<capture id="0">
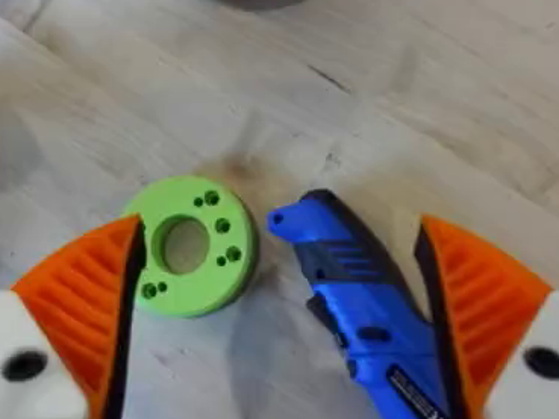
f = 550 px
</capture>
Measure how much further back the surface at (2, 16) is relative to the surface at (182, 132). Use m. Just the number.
0.066
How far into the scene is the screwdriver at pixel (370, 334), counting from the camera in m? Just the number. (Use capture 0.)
0.277
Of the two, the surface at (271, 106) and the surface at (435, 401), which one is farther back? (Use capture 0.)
surface at (271, 106)
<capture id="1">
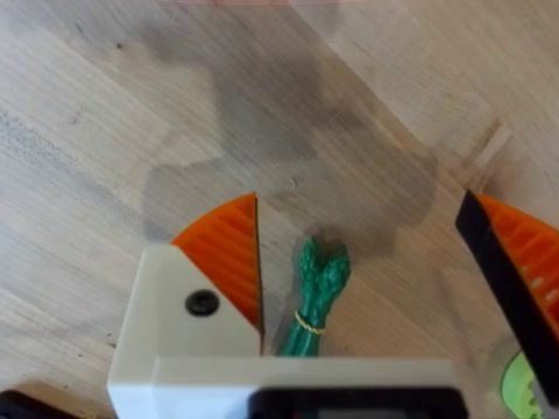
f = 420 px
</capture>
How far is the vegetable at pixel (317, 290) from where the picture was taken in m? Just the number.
0.263
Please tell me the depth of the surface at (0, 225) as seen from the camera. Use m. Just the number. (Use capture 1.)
0.222
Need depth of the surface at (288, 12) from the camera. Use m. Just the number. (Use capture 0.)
0.371
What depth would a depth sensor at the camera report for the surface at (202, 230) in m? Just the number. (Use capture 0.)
0.335
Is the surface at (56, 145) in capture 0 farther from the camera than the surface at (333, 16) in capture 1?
Yes.
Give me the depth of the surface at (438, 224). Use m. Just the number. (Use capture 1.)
0.281
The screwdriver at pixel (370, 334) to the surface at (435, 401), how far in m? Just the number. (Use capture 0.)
0.043
